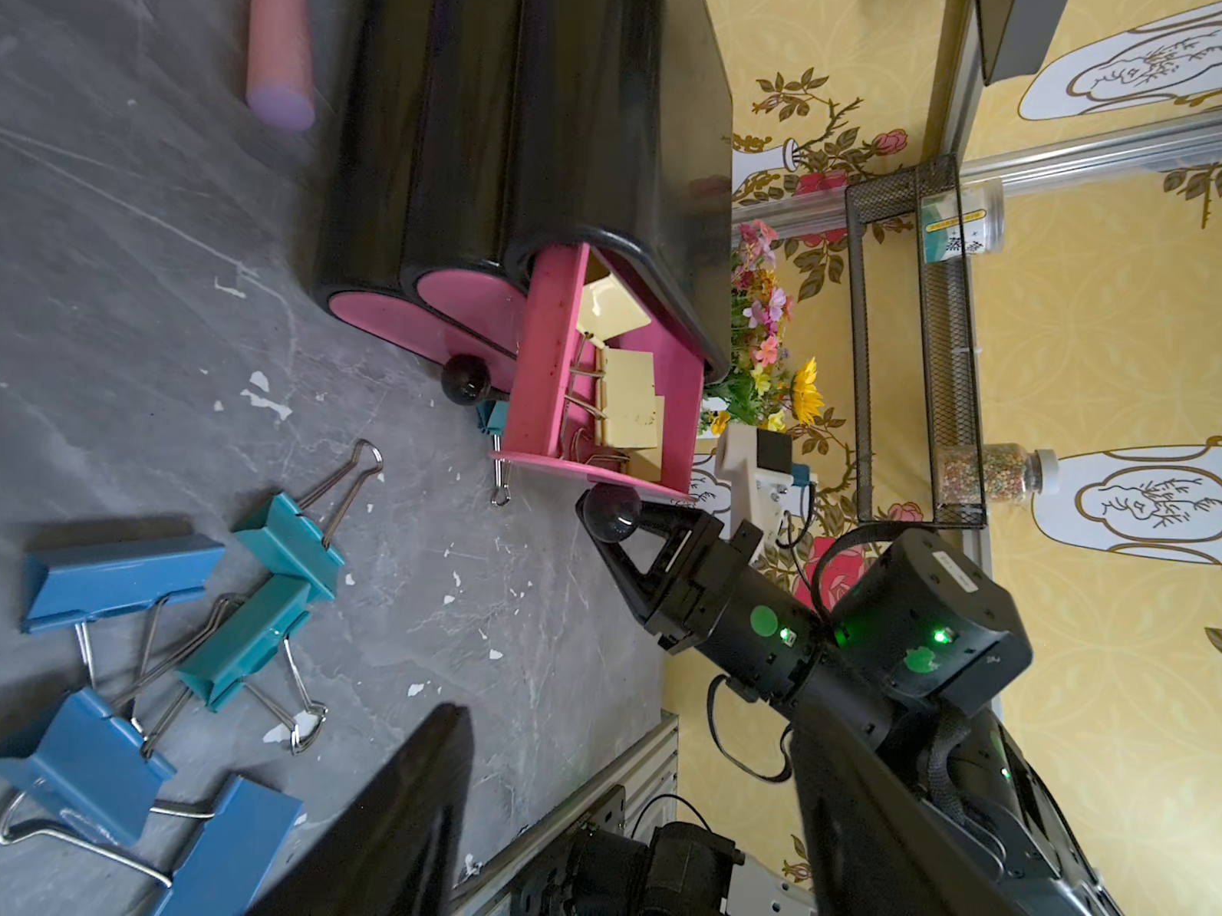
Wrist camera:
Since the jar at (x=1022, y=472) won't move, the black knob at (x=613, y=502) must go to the right in the image to meet it.
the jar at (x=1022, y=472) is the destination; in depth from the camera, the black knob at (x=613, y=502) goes farther
